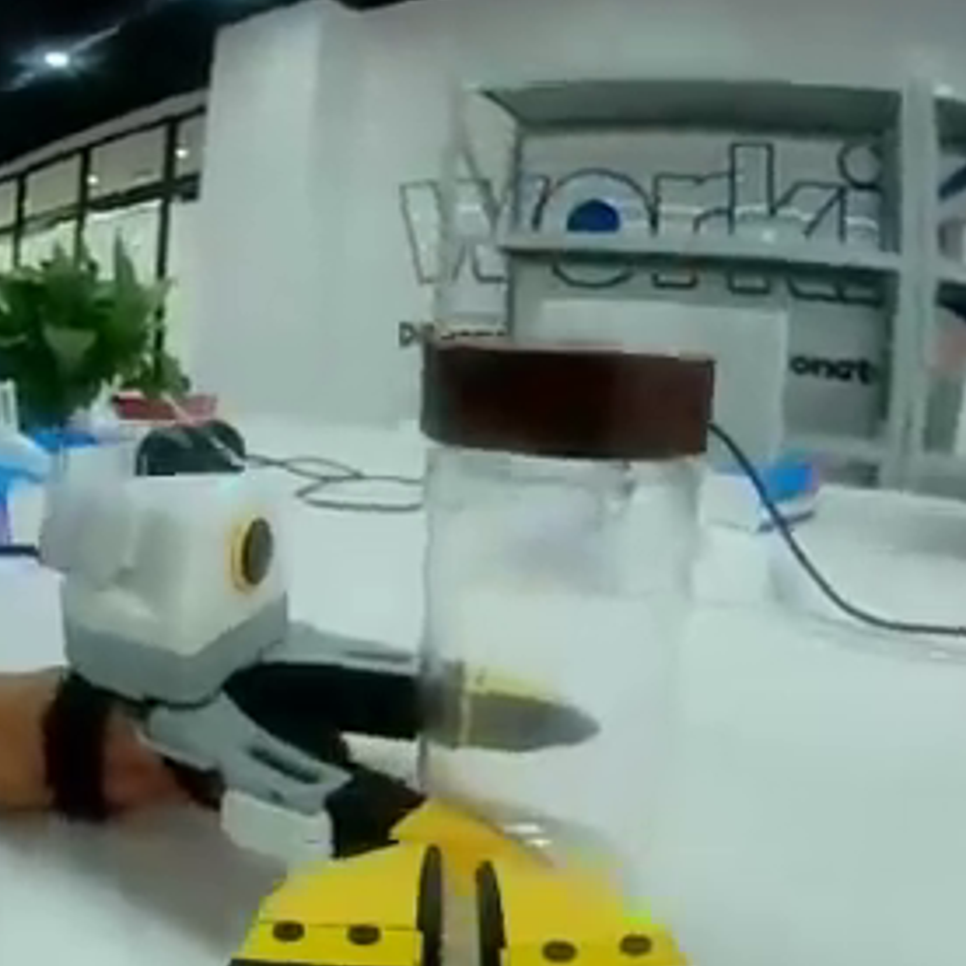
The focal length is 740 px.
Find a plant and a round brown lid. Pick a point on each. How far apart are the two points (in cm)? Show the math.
Plant: at (61, 327), depth ≈ 77.8 cm
Round brown lid: at (498, 397), depth ≈ 16.9 cm
Offset in the image plane ≈ 55.7 cm
Depth offset = 77.8 - 16.9 = 60.9 cm
Distance = sqrt(offset in the image plane^2 + depth offset^2) = sqrt(55.7^2 + 60.9^2) = 82.5 cm
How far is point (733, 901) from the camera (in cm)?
22.1
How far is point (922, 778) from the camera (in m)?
0.285
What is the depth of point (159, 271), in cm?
407.1
